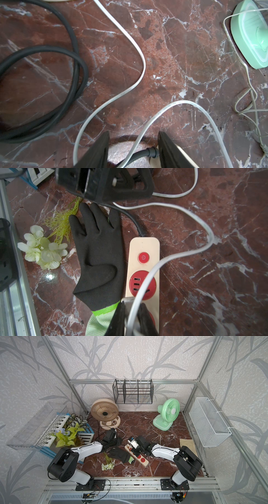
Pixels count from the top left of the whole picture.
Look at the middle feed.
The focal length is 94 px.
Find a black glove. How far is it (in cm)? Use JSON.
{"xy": [98, 255], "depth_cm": 17.8}
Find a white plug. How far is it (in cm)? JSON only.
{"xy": [126, 299], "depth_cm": 9.3}
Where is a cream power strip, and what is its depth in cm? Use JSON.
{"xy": [142, 246], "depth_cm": 14.3}
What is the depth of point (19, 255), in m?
0.236
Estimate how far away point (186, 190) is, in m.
0.181
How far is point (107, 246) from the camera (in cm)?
17.4
